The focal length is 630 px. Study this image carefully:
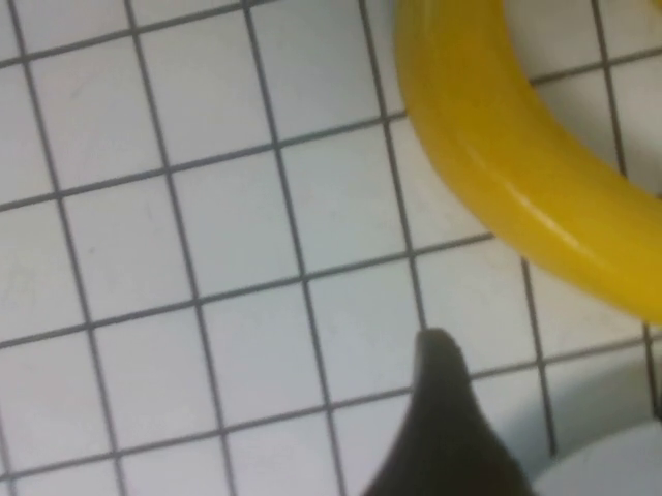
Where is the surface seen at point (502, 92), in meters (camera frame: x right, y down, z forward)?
(0.052, -0.051, 0.188)

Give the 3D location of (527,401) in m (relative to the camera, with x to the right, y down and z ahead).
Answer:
(0.074, 0.052, 0.236)

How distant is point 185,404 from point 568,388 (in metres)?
0.143

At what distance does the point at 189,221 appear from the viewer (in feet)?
0.748

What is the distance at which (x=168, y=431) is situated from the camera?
0.779ft

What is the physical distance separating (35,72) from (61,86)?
0.010 meters

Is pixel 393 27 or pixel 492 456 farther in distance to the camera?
pixel 393 27

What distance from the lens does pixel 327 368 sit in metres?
0.234

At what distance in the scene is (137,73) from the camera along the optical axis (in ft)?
0.727

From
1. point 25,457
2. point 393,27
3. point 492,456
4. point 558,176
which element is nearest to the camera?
point 492,456

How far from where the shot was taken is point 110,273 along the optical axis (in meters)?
0.230

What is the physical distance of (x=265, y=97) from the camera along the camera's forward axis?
0.223 metres

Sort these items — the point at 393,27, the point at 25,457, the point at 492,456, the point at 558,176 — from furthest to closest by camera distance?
the point at 25,457, the point at 393,27, the point at 558,176, the point at 492,456

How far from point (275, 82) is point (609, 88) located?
0.386ft

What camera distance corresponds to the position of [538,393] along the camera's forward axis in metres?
0.235

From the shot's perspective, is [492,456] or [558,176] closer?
[492,456]

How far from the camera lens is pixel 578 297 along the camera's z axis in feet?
0.760

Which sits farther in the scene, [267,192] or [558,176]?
[267,192]

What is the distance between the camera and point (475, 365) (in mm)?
234

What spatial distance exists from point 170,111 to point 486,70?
10.9 centimetres

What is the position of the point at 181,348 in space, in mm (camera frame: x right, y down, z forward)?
(-55, 32, 234)

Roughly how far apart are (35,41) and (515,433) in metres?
0.223
